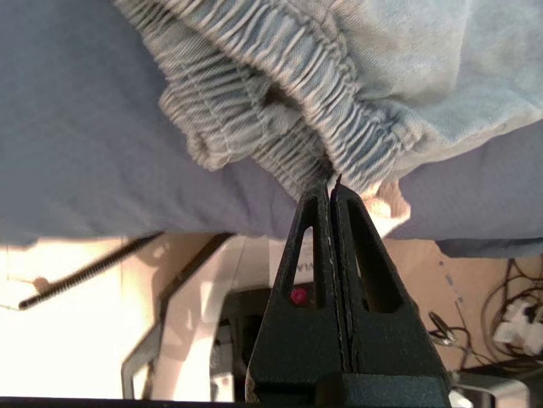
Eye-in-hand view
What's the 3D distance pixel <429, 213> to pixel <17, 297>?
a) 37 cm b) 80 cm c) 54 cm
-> b) 80 cm
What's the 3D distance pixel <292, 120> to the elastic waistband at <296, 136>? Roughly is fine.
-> 1 cm
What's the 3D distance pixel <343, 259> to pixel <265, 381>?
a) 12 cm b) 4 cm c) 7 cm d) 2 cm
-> b) 4 cm
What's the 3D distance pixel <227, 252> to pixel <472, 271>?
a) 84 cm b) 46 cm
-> a) 84 cm
